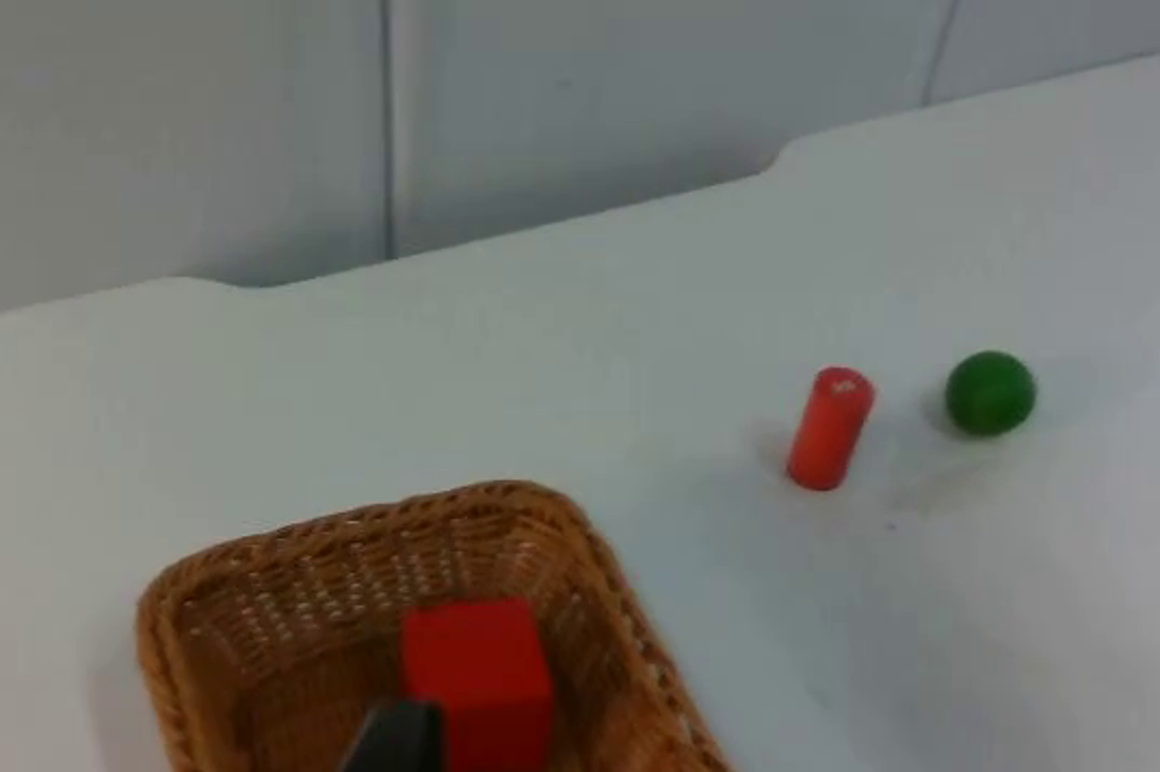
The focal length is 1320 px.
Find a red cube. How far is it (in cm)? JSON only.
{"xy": [479, 684], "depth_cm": 48.9}
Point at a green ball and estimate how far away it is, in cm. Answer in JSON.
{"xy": [990, 392], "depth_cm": 67.5}
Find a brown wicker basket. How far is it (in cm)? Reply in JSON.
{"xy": [360, 528], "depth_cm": 54.4}
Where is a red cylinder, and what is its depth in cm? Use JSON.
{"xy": [829, 429], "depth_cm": 63.6}
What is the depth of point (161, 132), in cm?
69.7
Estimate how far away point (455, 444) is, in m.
0.675
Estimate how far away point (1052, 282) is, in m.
0.802
